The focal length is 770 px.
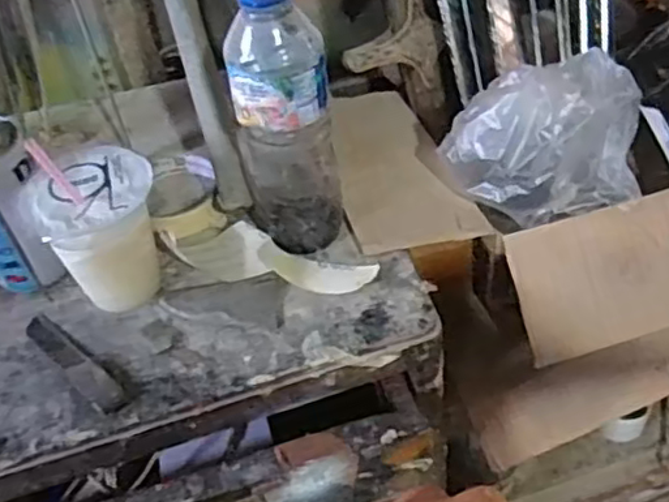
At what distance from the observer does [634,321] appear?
62.6 centimetres

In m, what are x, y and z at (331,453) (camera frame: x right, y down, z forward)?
(0.000, 0.143, 0.552)

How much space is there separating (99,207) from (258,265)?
0.448 ft

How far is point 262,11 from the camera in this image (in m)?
0.481

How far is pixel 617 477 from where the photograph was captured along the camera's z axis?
2.843ft

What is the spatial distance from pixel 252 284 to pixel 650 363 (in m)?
0.352

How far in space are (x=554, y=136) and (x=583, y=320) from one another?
157 millimetres

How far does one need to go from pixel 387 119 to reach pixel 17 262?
345mm

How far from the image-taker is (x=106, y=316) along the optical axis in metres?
0.595

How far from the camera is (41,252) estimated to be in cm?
60.1

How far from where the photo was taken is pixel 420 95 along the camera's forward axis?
2.405 feet

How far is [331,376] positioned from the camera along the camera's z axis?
0.557m

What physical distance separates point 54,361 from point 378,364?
0.760 feet

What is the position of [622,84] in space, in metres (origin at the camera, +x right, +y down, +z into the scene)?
(0.238, -0.137, 0.608)

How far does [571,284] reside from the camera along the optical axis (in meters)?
0.620

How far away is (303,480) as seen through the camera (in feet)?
1.812

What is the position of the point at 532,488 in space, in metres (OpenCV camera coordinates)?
(0.230, 0.272, 0.875)
